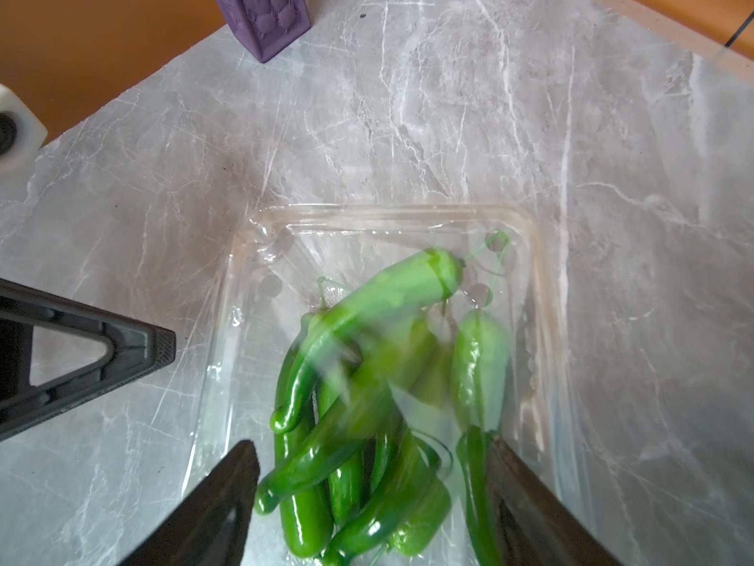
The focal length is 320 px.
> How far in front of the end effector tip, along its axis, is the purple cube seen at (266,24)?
25.3 cm
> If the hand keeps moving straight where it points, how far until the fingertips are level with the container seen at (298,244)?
13.3 cm
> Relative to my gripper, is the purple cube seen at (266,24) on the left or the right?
left
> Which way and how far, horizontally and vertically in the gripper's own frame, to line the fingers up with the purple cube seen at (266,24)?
left 8.6 cm, up 14.4 cm
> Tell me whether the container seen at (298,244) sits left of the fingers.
yes
